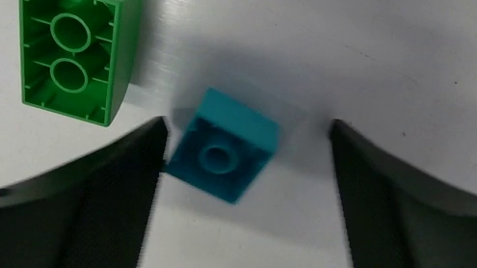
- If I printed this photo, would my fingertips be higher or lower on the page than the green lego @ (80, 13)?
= lower
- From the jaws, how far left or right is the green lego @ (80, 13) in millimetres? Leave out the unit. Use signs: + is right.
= -50
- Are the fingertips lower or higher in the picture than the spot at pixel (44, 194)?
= higher
